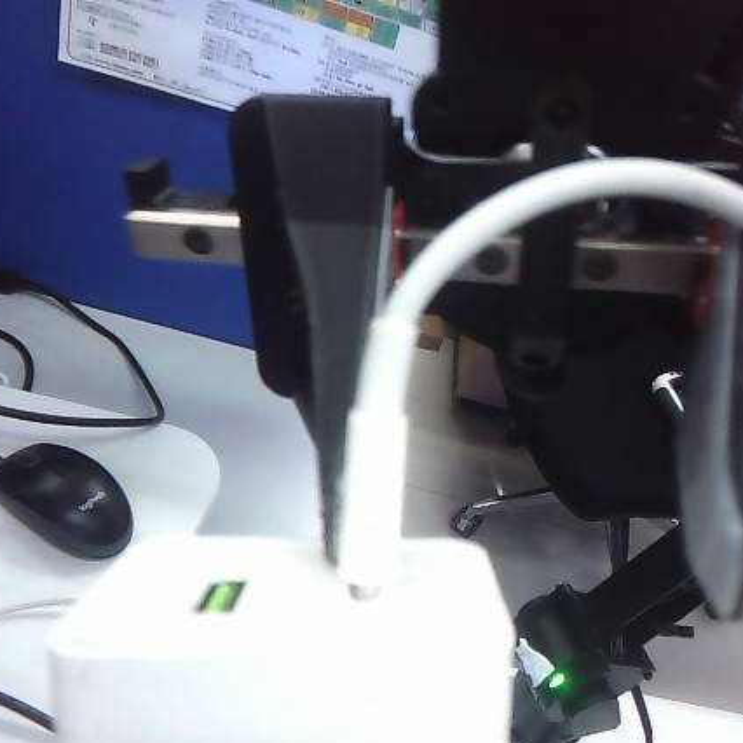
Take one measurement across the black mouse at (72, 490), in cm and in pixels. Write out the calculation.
True size: about 6.0 cm
Endpoints: (36, 533), (96, 463)
Size in pixels = sqrt((96 - 36)^2 + (533 - 463)^2) = 92 px
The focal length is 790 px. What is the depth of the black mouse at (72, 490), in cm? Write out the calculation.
Distance = focal length * true size / size in pixels = 790 * 6.0 / 92 = 51.5 cm
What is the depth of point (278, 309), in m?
0.158
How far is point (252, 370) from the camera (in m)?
0.799
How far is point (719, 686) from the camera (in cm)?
161.2
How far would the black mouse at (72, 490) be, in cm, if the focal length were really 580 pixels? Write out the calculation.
Distance = focal length * true size / size in pixels = 580 * 6.0 / 92 = 37.8 cm
